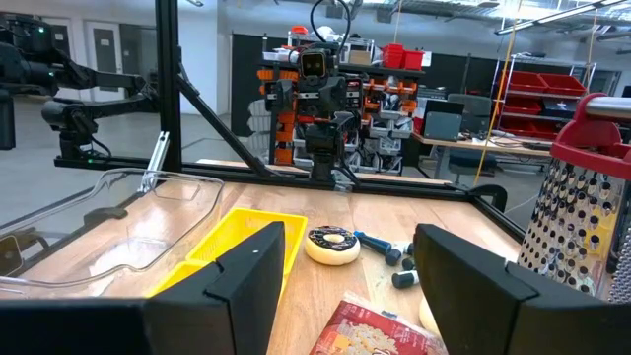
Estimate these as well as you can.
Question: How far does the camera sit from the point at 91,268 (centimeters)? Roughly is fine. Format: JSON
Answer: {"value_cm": 38}

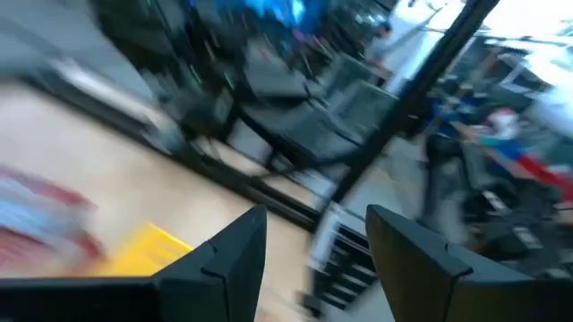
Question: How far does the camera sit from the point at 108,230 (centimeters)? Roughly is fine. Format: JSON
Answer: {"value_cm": 45}

